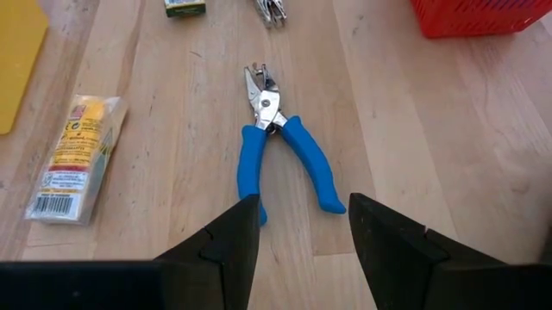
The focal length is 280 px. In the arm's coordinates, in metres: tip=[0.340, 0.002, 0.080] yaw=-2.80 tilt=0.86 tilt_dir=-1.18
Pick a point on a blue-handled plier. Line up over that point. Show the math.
Blue-handled plier: pixel (271, 123)
Spot straight below the gripper: (301, 244)
Gap right in the image ~ -0.019 m
Gap up in the image ~ 0.083 m
Image right, in the arm's axes = (cos(yaw), sin(yaw)) = (cos(-2.80), sin(-2.80)) = (-0.942, -0.335)
Image up, in the arm's axes = (-sin(yaw), cos(yaw)) = (0.335, -0.942)
Move = gap right * image right + gap up * image up = -0.019 * (-0.942, -0.335) + 0.083 * (0.335, -0.942) = (0.046, -0.072) m
New position = tip + move = (0.340, 0.002) + (0.046, -0.072) = (0.386, -0.070) m
Distance to move = sqrt(0.046**2 + (-0.072)**2) = 0.085 m
Lined up before moving (within 0.02 m)? 0.085 >= 0.02, so no
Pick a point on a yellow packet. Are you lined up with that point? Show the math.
Yellow packet: pixel (62, 201)
Spot straight below the gripper: (301, 244)
Gap right in the image ~ -0.150 m
Gap up in the image ~ 0.022 m
Image right, in the arm's axes = (cos(yaw), sin(yaw)) = (cos(-2.80), sin(-2.80)) = (-0.942, -0.335)
Image up, in the arm's axes = (-sin(yaw), cos(yaw)) = (0.335, -0.942)
Move = gap right * image right + gap up * image up = -0.150 * (-0.942, -0.335) + 0.022 * (0.335, -0.942) = (0.149, 0.030) m
New position = tip + move = (0.340, 0.002) + (0.149, 0.030) = (0.489, 0.032) m
Distance to move = sqrt(0.149**2 + 0.030**2) = 0.152 m
Lined up (within 0.02 m)? 0.152 >= 0.02, so no
